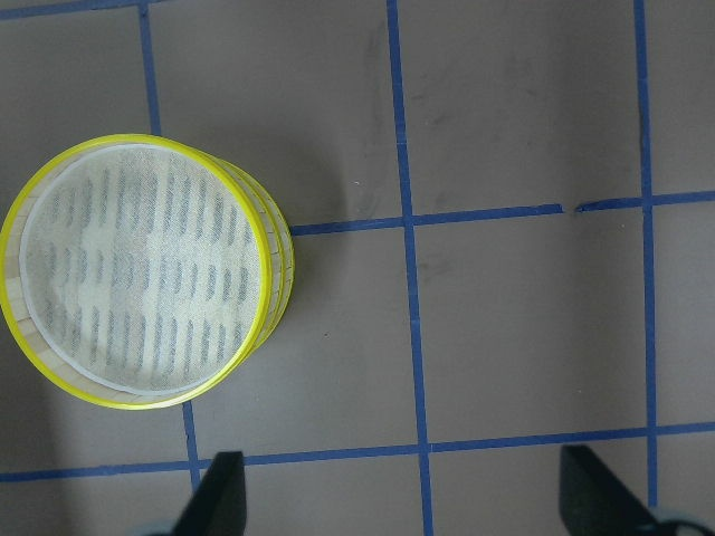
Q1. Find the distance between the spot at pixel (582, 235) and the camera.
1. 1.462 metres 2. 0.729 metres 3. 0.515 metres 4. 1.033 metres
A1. 3

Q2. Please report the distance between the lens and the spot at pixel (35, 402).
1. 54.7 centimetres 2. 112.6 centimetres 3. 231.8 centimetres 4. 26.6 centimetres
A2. 1

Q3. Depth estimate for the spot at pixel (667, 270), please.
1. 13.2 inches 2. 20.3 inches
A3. 2

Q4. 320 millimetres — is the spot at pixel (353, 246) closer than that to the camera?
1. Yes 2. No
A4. 2

